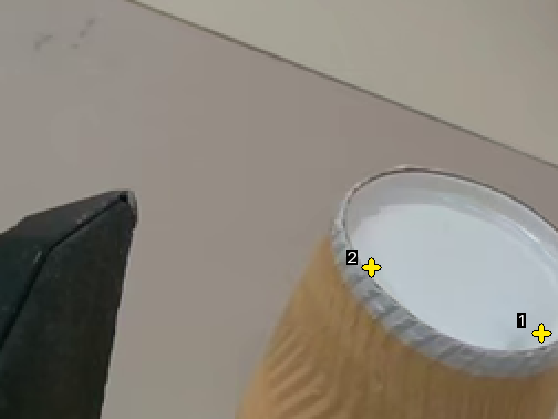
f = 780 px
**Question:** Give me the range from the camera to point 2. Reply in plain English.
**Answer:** Relative to the camera, point 2 sits at a depth of 14.5 centimeters.

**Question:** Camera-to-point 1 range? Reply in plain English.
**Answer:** The camera sees point 1 at a depth of 14.2 centimeters.

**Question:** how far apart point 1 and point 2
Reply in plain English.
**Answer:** As the crow flies, point 1 to point 2 is 3.4 centimeters.

